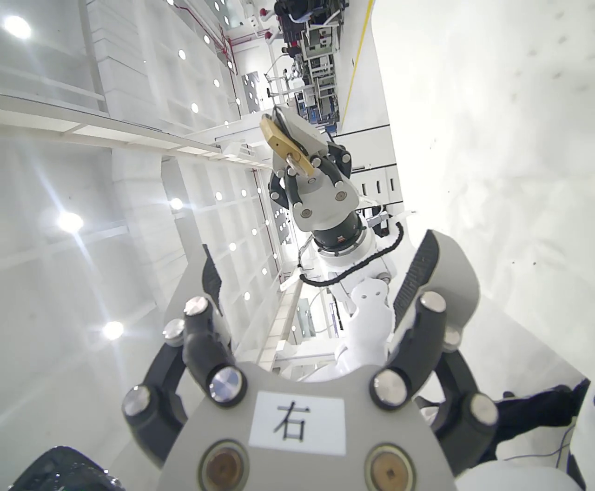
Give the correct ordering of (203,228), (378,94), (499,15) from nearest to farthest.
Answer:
(499,15) < (378,94) < (203,228)

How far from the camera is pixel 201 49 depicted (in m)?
5.15

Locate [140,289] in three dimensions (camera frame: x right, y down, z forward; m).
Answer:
(-2.789, 0.920, 3.815)

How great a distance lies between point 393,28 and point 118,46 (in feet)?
16.77

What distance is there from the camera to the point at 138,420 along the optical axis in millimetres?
58

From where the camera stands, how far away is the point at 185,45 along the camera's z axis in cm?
476.4

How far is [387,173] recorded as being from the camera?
6.822ft

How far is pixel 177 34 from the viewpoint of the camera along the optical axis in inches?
178.56

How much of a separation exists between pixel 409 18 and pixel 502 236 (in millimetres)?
378

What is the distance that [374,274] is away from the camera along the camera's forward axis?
318 mm

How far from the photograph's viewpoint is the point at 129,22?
3.48 metres

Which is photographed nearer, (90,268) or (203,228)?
(90,268)

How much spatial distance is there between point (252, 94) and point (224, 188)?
116.46 inches

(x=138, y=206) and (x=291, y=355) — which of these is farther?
(x=291, y=355)

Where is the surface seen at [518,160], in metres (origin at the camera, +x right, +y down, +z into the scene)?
(0.220, -0.077, 0.212)

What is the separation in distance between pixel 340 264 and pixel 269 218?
718.5 centimetres

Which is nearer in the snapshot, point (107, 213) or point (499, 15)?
point (499, 15)

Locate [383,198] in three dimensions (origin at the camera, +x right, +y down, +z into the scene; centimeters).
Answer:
(81.3, -37.1, 214.7)

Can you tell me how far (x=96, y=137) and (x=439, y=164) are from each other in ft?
14.95

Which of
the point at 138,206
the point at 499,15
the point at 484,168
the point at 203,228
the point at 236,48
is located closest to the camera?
the point at 499,15

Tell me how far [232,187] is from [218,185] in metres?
0.60

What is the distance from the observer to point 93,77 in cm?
320.1

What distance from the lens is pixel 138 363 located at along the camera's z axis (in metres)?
3.62
